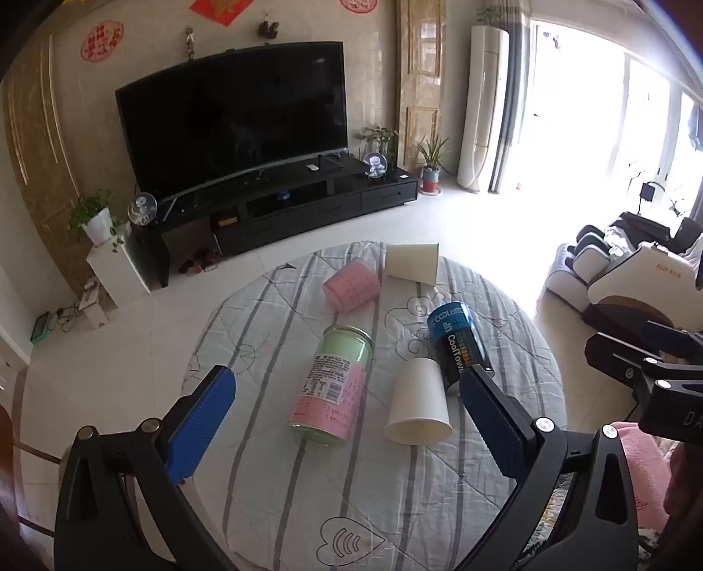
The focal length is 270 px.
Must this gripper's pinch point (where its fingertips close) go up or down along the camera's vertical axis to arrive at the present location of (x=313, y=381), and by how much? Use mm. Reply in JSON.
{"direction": "down", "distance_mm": 63}

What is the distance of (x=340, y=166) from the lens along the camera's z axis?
1.742 metres

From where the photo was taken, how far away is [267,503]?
219mm

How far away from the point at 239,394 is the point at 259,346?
0.260 feet

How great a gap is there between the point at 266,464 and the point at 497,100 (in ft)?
9.066

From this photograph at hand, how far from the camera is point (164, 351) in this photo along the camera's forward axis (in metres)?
1.171

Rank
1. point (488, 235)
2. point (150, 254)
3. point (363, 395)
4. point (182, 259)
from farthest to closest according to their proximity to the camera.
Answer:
point (488, 235) > point (182, 259) > point (150, 254) > point (363, 395)

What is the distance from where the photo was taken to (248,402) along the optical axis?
310 millimetres

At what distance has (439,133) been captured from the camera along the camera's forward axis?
6.927 ft

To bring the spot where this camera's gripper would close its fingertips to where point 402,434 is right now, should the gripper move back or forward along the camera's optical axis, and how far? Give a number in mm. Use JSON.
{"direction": "forward", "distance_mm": 127}

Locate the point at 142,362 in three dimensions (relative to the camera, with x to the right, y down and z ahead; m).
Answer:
(-1.084, 0.393, 1.108)

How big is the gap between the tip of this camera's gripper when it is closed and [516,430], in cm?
8.7

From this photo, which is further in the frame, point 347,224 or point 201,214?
point 347,224

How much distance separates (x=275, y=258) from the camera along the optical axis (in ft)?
5.454

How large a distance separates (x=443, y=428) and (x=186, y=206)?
1.701 m

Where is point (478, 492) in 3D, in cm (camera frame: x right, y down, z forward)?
(15.1, 23.2, 21.5)

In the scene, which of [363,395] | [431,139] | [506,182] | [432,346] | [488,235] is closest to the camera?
[363,395]

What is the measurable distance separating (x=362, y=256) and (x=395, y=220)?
1543 mm

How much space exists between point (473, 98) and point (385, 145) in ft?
3.328

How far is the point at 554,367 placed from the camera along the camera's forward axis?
322 millimetres

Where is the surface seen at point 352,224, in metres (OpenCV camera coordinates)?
(0.047, -0.466, 1.912)

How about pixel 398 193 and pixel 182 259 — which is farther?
pixel 398 193

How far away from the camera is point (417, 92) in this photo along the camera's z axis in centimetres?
174.6

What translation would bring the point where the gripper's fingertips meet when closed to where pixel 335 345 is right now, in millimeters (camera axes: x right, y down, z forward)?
(-11, 29, 173)

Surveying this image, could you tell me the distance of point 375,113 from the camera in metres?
1.852

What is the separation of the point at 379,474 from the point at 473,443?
0.119m

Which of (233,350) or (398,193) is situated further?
(398,193)
